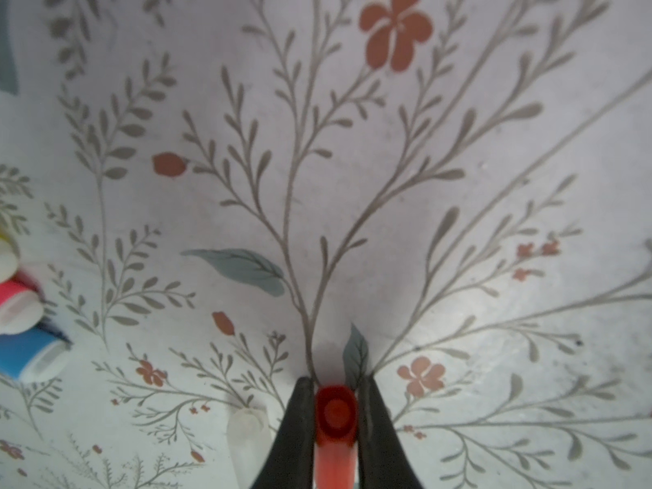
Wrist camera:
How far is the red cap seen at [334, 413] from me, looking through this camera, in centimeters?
8 cm
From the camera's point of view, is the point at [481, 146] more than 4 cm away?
yes
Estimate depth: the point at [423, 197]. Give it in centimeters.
7 cm
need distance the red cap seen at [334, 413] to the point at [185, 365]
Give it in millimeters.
65 mm
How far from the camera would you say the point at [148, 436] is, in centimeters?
14 cm
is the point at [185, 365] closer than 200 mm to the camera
yes
